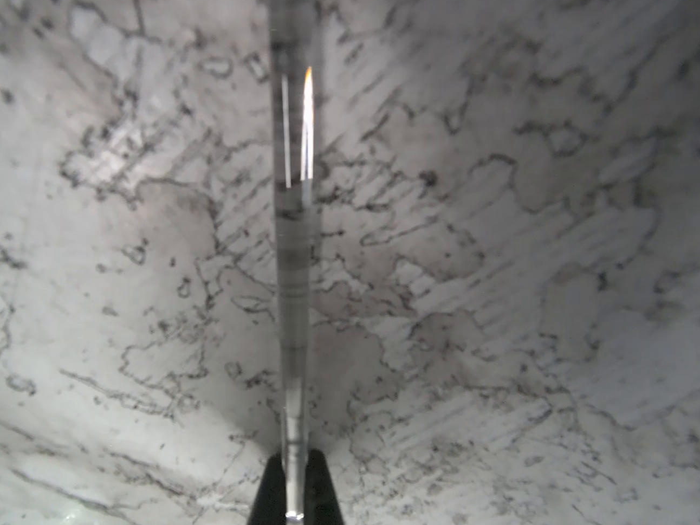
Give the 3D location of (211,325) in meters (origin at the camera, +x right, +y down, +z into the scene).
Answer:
(-0.029, 0.012, 0.072)

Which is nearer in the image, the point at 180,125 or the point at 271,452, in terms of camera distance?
the point at 180,125

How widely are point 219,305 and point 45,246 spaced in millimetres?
33

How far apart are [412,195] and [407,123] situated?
0.038 ft

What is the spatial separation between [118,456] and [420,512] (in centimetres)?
9.1

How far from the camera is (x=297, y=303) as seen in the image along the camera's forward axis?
73mm

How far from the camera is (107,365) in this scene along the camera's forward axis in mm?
72

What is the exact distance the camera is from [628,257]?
0.083m

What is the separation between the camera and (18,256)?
0.188ft

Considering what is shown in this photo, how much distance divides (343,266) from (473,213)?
25 mm

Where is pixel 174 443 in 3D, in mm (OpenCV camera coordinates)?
(-45, 43, 86)

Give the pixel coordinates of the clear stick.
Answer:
(293, 240)

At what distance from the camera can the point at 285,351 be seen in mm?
79

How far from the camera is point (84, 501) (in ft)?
0.299

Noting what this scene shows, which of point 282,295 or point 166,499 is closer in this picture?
point 282,295

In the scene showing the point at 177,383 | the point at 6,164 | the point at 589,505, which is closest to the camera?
the point at 6,164

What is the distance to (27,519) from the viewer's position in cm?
9.1

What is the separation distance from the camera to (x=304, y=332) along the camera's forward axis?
77 mm
